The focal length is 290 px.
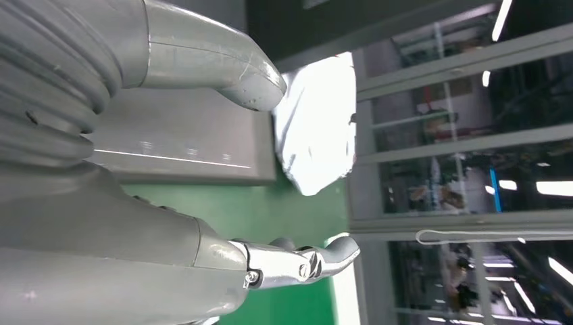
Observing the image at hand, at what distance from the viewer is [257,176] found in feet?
1.352

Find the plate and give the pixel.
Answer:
(182, 142)
